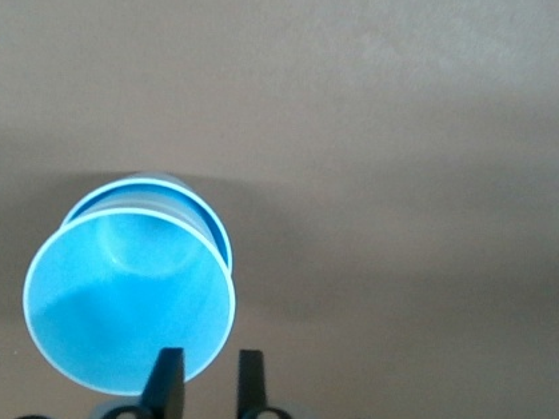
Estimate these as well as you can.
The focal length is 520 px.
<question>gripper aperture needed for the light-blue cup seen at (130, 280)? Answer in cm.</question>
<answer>roughly 7.7 centimeters</answer>
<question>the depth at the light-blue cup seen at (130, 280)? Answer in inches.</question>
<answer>I'd say 10.9 inches.</answer>
